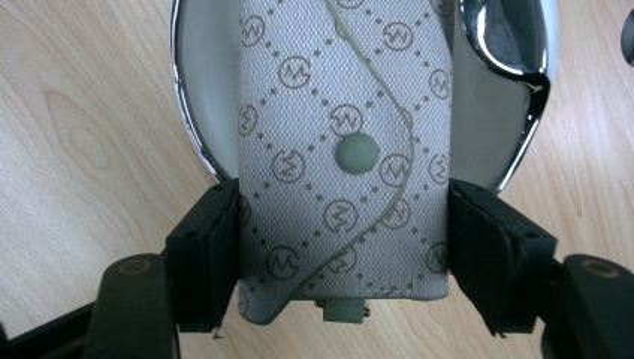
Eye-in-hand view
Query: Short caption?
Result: Gripper holding a patterned grey pouch
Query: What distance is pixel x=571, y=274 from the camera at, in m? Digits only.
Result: 0.060
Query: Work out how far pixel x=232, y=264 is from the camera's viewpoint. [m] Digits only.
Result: 0.081
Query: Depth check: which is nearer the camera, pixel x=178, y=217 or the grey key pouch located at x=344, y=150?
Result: grey key pouch located at x=344, y=150
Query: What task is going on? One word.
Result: Grasping
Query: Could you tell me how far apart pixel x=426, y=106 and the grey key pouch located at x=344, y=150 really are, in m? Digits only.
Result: 0.023
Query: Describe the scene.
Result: Two black gripper fingers hold a grey pouch with a circled-letter pattern and a round green snap. Behind it is a round object with a shiny chrome rim and a curved chrome part, on a light wood-grain surface.
